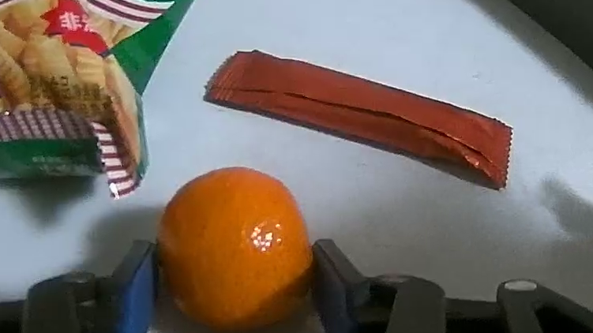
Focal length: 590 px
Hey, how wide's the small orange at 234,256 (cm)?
3.5 cm

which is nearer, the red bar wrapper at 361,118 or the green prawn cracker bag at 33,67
the green prawn cracker bag

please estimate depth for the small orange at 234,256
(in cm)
12.6 cm

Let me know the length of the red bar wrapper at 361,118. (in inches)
4.7 in

